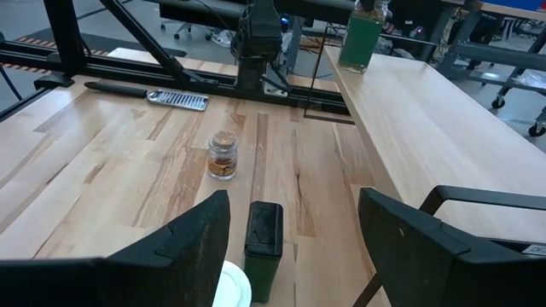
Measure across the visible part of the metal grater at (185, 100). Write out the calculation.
Real size: about 11.6 cm
Edge pixels: (148, 94), (207, 104)
Apparent size = sqrt((207 - 148)^2 + (104 - 94)^2) = 60 px
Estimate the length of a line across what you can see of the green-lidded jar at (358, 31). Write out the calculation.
Real size: about 4.4 cm
Edge pixels: (347, 28), (378, 38)
Apparent size = sqrt((378 - 347)^2 + (38 - 28)^2) = 33 px
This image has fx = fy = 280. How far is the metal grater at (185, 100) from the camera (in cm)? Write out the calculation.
Distance = focal length * real size / apparent size = 280 * 11.6 / 60 = 54.1 cm
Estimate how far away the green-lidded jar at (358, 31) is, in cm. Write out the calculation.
Distance = focal length * real size / apparent size = 280 * 4.4 / 33 = 37.3 cm
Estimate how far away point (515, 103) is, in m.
3.304
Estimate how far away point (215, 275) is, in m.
0.085
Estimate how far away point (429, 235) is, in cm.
6.8
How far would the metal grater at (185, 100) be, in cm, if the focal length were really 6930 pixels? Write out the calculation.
Distance = focal length * real size / apparent size = 6930 * 11.6 / 60 = 1339.8 cm
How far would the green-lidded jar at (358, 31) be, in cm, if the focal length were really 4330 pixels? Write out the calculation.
Distance = focal length * real size / apparent size = 4330 * 4.4 / 33 = 577.3 cm
